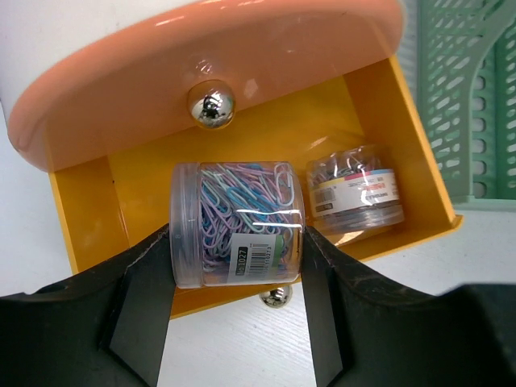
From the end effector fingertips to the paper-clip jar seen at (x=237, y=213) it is three centimetres.
